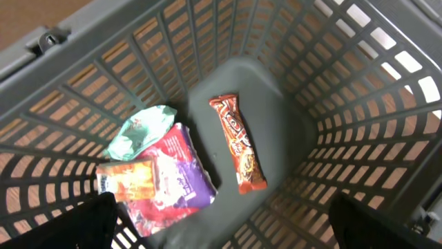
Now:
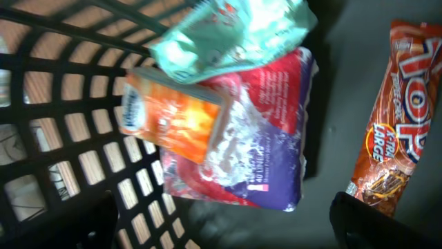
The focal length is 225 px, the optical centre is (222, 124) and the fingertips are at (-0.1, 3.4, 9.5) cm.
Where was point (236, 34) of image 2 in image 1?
[144, 129]
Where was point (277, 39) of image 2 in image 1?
[163, 123]
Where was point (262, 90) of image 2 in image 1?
[167, 147]
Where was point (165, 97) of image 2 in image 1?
[122, 169]
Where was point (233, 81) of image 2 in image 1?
[152, 149]
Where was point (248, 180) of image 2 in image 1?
[183, 194]
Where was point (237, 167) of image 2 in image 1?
[174, 190]
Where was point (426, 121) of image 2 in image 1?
[242, 129]
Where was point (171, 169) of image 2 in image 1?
[139, 217]
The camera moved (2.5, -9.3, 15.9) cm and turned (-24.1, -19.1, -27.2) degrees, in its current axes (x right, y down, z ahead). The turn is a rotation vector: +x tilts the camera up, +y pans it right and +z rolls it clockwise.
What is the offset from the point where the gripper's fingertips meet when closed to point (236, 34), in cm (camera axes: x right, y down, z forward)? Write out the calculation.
In image 1: (144, 129)
Lens distortion: small
Corrected for the turn = (144, 129) rotated by (24.1, 19.1, 27.2) degrees = (246, 13)
Shift in y = 13 − 34 = -21 px
Pixels from centre = 13 − 124 = -111 px
Depth = (focal length × move down − pixels from centre × move ahead) ÷ shift = (225 × (-9.3) − (-111) × 15.9) ÷ (-21) = (-2092.5 − (-1764.9)) ÷ (-21) = -327.6 ÷ (-21) = 15.6 cm
Right of the camera = (x − centre x) × depth ÷ focal length = (236 − 222) × 15.6 ÷ 225 = 1.0 cm
Down from the camera = (y − centre y) × depth ÷ focal length = (34 − 124) × 15.6 ÷ 225 = -6.2 cm
Offset = (right, down, depth) − fingertips = (1.0, -6.2, 15.6) − (-0.1, 3.4, 9.5) = (1.1, -9.6, 6.1) cm
Is that point where the fingertips would close? no
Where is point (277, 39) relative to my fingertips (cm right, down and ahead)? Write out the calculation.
In image 1: (163, 123)
Lens distortion: small
Corrected for the turn = (163, 123) rotated by (24.1, 19.1, 27.2) degrees = (267, 15)
Shift in y = 15 − 39 = -24 px
Pixels from centre = 15 − 124 = -109 px
Depth = (focal length × move down − pixels from centre × move ahead) ÷ shift = (225 × (-9.3) − (-109) × 15.9) ÷ (-24) = (-2092.5 − (-1733.1)) ÷ (-24) = -359.4 ÷ (-24) = 15.0 cm
Right of the camera = (x − centre x) × depth ÷ focal length = (277 − 222) × 15.0 ÷ 225 = 3.7 cm
Down from the camera = (y − centre y) × depth ÷ focal length = (39 − 124) × 15.0 ÷ 225 = -5.7 cm
Offset = (right, down, depth) − fingertips = (3.7, -5.7, 15.0) − (-0.1, 3.4, 9.5) = (3.8, -9.1, 5.5) cm
Is that point where the fingertips would close? no
